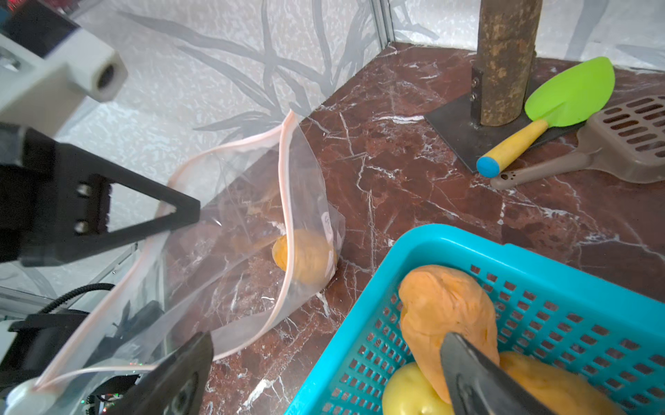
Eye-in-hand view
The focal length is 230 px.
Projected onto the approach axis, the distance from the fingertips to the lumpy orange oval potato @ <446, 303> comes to 47 mm.
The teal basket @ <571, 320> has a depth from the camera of 139 mm.
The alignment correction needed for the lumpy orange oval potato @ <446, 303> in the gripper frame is 77 mm to the right and 29 mm down.
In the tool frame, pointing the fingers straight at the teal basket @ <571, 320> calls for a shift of 147 mm to the right and 30 mm down.
